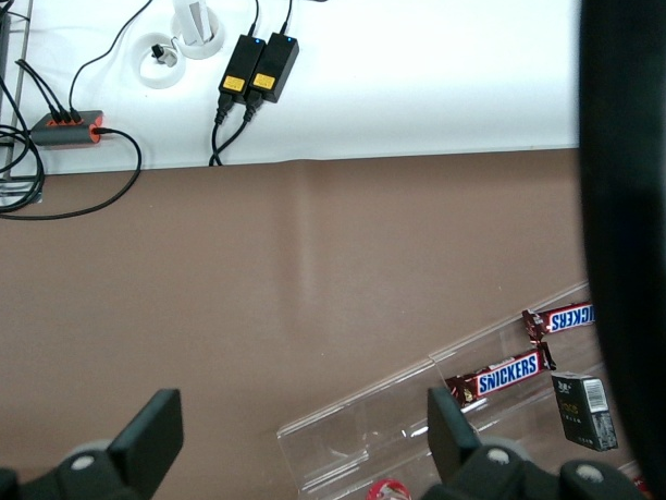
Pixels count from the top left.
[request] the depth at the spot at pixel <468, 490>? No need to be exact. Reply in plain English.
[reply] Roughly 3 in from the viewpoint.
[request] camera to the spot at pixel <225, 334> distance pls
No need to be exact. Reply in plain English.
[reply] 23 in from the camera.
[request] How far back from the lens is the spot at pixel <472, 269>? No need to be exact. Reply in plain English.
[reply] It's 24 in away.
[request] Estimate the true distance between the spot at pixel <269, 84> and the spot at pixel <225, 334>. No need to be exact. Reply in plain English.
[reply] 14 in or so.
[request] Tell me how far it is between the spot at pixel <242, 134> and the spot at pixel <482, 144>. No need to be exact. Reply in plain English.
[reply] The distance is about 15 in.
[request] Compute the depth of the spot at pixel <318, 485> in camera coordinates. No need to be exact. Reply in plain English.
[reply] About 21 in.
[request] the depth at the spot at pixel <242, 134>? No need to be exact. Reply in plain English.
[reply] Approximately 26 in.
